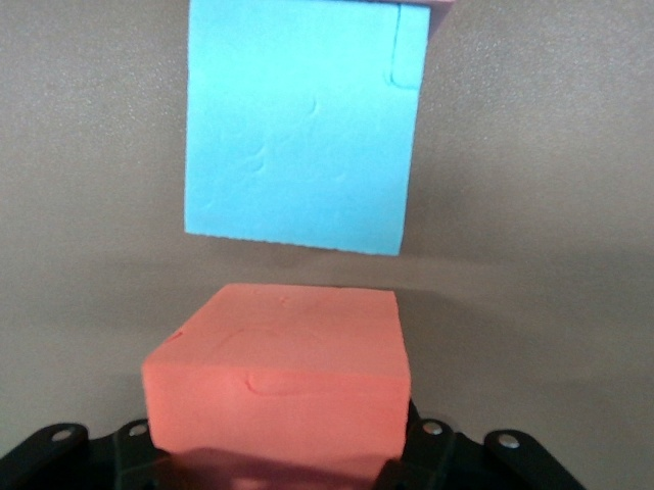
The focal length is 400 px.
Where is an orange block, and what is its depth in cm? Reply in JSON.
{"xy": [281, 373], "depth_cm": 8.7}
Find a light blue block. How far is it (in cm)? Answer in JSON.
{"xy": [301, 123], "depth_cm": 9.9}
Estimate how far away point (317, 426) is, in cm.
9.0
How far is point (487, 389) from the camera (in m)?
0.169
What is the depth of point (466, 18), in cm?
14.4
